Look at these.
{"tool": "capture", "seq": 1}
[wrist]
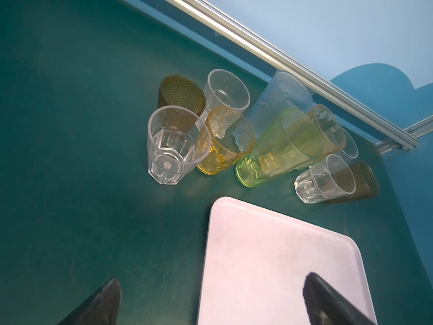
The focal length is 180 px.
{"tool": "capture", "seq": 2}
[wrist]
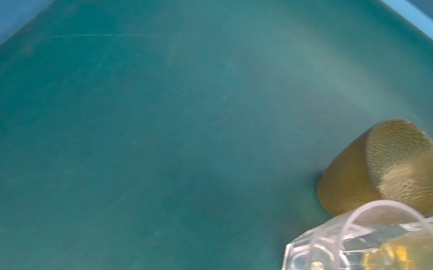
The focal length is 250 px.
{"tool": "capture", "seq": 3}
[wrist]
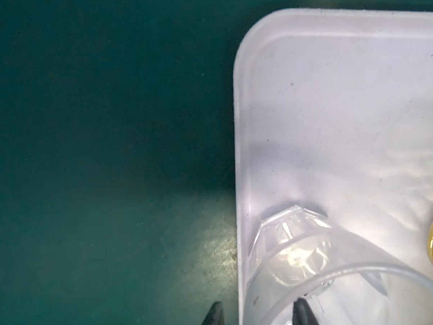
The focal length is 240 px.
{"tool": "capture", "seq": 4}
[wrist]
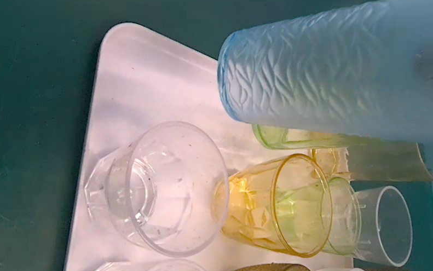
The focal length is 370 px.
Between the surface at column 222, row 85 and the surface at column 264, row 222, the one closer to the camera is the surface at column 222, row 85.
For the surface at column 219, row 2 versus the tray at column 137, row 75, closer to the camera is the tray at column 137, row 75.
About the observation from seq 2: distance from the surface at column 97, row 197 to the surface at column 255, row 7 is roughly 26.0 cm
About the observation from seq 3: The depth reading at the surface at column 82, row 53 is 15.8 cm.
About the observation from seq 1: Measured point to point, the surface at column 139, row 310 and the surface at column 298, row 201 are 35.6 cm apart.
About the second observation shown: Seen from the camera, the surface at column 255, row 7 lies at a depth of 31.8 cm.
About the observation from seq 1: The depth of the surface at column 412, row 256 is 53.4 cm.
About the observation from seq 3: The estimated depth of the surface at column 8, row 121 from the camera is 16.7 cm.
